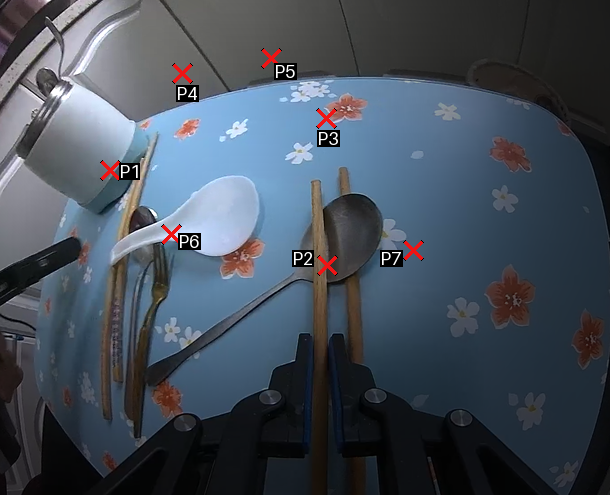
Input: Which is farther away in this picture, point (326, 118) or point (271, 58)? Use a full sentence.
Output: Comparing point (326, 118) with point (271, 58), the object at greater depth is point (271, 58).
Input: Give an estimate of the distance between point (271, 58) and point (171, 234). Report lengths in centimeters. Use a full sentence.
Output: Measured in 3D, the distance from point (271, 58) to point (171, 234) is 78.5 cm.
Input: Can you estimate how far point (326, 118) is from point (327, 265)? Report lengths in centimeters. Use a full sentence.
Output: The straight-line distance between point (327, 265) and point (326, 118) is 10.9 cm.
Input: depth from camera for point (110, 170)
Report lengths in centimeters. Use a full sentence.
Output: Relative to the camera, point (110, 170) sits at a depth of 20.5 cm.
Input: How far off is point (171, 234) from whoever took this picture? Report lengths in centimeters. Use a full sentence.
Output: The camera is separated from point (171, 234) by 16.5 cm.
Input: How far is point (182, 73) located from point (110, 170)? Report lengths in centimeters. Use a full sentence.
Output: The Euclidean distance from point (182, 73) to point (110, 170) measures 76.0 cm.
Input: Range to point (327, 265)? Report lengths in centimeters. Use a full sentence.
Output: The depth at point (327, 265) is 13.6 cm.
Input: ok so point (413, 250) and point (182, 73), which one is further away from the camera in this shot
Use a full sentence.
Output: Between point (413, 250) and point (182, 73), the more distant from the lens is point (182, 73).
